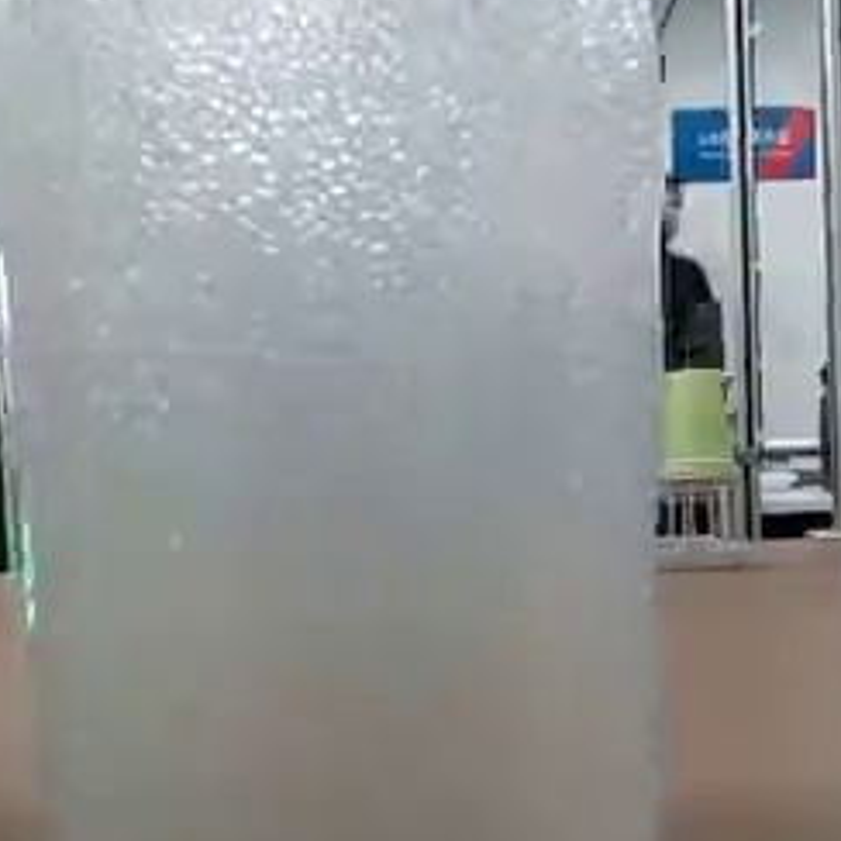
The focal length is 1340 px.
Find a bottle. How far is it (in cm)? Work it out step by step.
Pixel: (342, 529)
Endpoints: (24, 528), (651, 520)
Size in pixels = √((651 − 24)² + (528 − 520)²) = 627 px
Real size ≈ 5.5 cm
Distance from the camera = focal length × real size ÷ size in pixels = 1340 × 5.5 ÷ 627 = 11.8 cm
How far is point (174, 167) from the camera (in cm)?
10.7
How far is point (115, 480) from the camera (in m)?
0.11
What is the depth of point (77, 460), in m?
0.11
